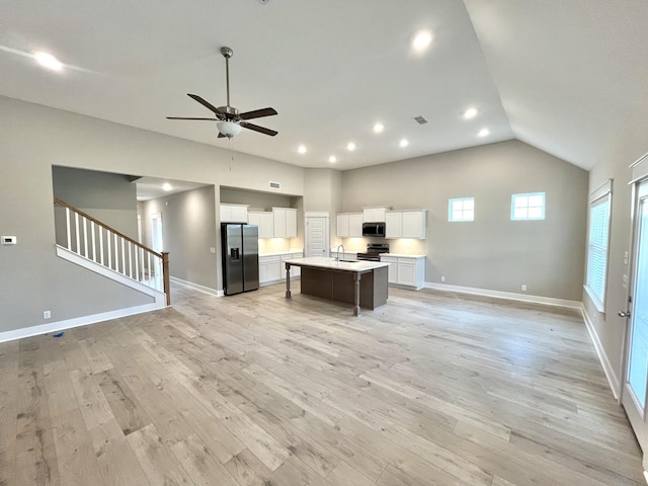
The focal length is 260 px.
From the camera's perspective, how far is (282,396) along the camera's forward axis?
2.51 metres

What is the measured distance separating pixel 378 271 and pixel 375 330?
140 cm

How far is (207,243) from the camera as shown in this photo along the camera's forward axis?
6531mm

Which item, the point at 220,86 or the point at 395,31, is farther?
the point at 220,86

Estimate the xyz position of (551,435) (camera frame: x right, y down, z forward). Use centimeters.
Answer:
(174, 148, 201)

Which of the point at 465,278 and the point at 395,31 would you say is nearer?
the point at 395,31

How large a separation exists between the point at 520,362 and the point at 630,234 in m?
1.73

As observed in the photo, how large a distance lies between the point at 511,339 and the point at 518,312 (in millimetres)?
1566

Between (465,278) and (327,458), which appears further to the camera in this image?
(465,278)

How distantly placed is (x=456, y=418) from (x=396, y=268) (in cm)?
496

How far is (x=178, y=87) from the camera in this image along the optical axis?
355 centimetres

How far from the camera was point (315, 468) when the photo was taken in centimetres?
175

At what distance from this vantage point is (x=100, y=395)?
2.54 meters

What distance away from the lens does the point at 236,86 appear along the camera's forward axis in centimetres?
354

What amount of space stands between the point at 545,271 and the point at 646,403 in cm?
440

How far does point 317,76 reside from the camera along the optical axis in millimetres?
3320

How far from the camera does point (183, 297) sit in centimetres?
620

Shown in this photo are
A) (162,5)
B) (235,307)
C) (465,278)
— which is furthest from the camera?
(465,278)

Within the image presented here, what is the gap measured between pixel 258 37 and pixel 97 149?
147 inches

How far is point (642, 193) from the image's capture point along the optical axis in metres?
2.06

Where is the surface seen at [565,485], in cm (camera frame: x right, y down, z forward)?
(148, 149, 162)

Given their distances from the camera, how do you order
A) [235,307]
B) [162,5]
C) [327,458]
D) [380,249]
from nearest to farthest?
[327,458]
[162,5]
[235,307]
[380,249]

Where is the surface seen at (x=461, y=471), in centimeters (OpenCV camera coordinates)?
(90, 149, 172)
